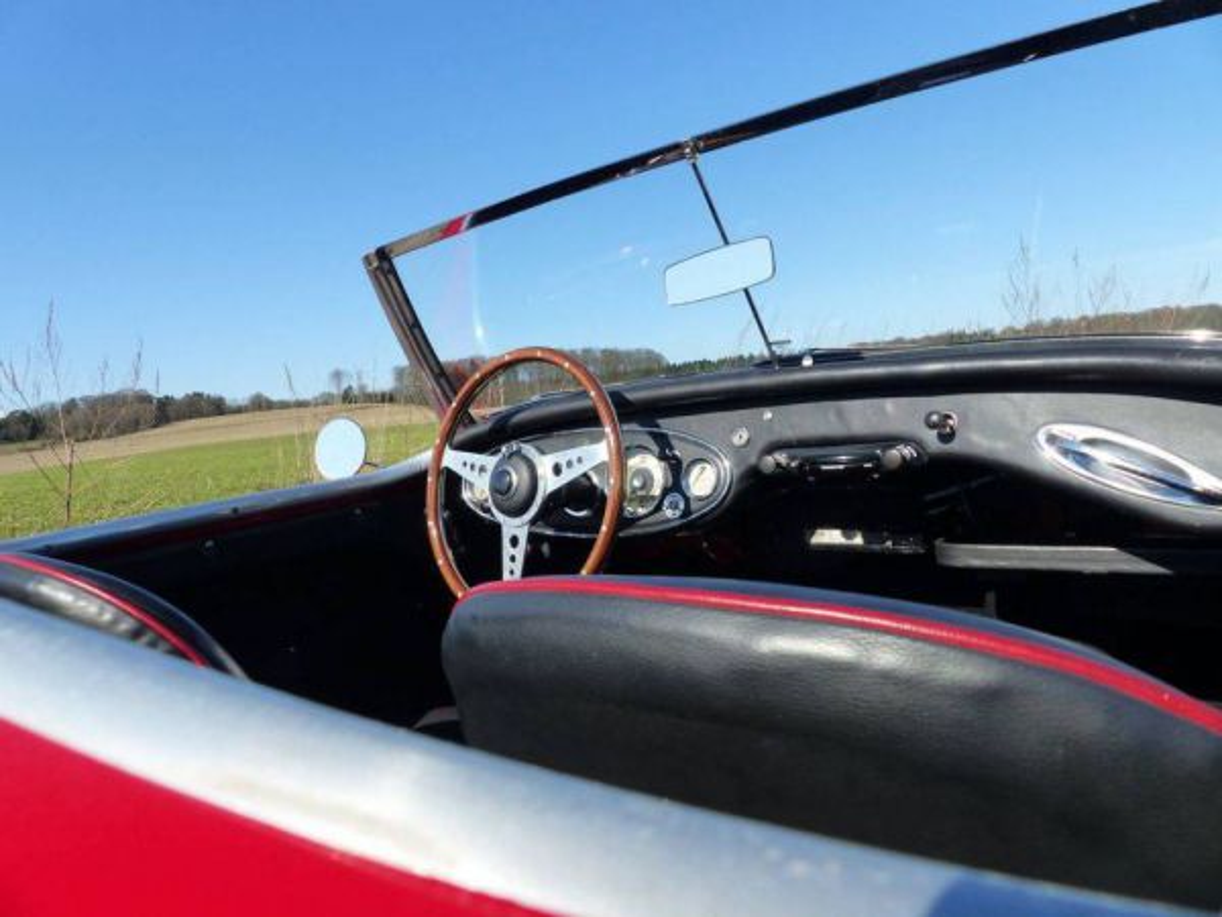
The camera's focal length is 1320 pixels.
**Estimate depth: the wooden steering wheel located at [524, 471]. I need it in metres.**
about 2.07 meters

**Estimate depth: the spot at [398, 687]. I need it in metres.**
about 2.14 meters

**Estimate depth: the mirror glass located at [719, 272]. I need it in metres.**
about 2.06 meters

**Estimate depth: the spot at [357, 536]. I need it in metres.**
about 2.11 meters

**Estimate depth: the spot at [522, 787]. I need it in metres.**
about 1.01 meters

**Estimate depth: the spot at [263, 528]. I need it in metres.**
about 1.93 meters

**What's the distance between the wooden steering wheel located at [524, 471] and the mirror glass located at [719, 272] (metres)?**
about 0.44 meters

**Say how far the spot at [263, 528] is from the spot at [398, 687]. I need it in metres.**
about 0.37 meters

